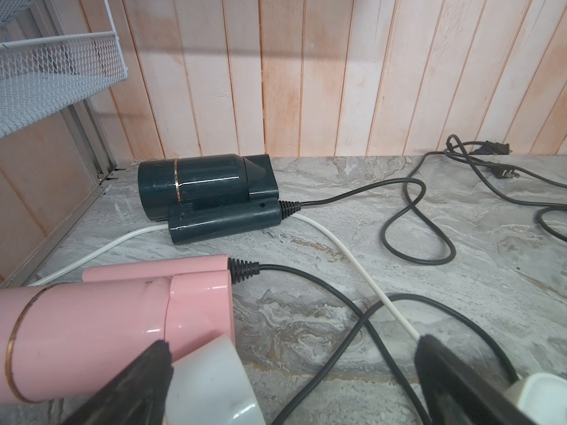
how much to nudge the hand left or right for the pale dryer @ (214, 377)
Close to 4.0 cm to the left.

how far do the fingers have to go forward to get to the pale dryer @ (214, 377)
Approximately 1.3 cm.

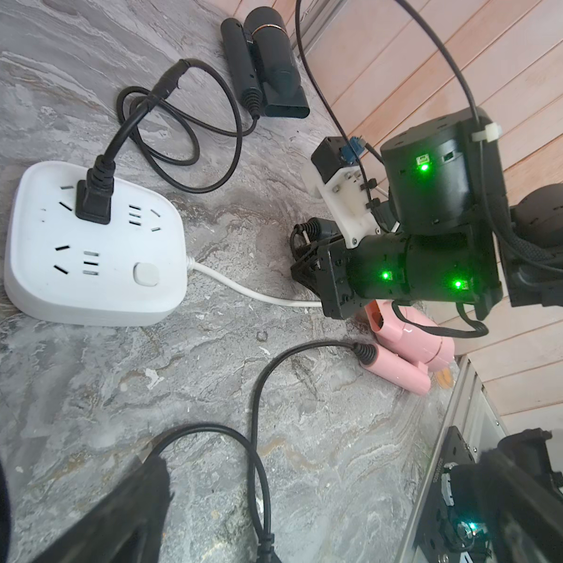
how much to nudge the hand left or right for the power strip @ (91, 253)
Close to 14.4 cm to the left.

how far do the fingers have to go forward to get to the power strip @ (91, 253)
Approximately 12.1 cm.

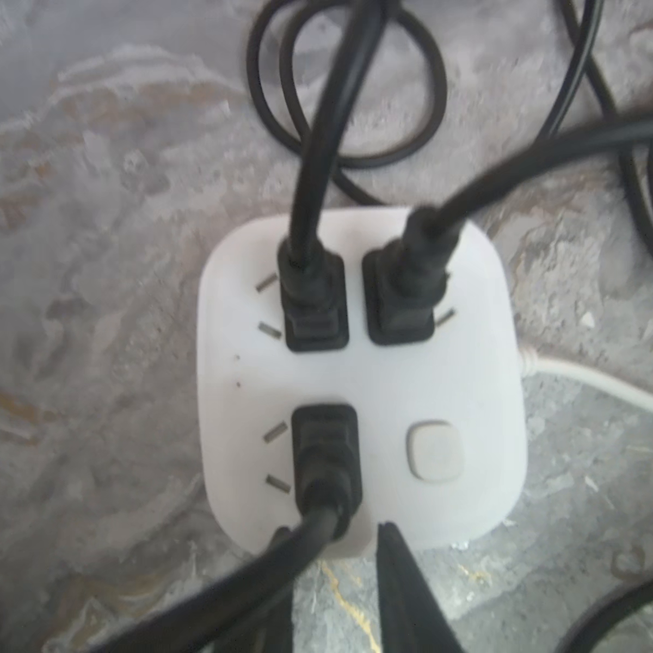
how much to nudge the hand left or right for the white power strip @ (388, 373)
Close to 1.6 cm to the right.

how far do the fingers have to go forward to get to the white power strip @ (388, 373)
Approximately 3.0 cm.

